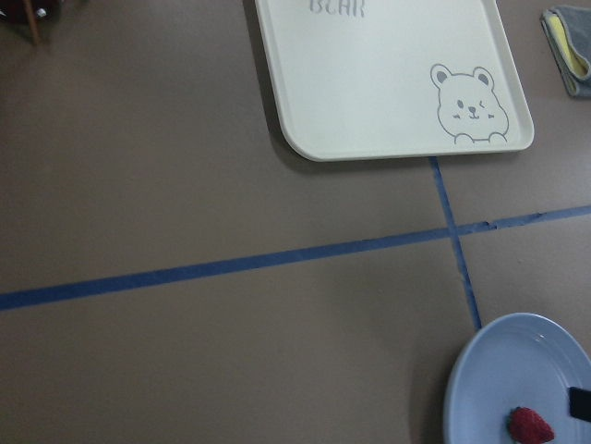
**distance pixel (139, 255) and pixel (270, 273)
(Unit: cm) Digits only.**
9.5

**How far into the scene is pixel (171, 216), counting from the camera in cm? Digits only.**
30.7

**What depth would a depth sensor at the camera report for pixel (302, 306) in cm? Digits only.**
33.2

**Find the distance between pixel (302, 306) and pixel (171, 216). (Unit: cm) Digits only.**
11.9

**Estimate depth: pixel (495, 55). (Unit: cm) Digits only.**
49.8

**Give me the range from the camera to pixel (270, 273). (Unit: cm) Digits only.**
32.8

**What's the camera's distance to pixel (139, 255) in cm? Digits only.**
29.3

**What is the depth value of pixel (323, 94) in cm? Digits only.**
38.5

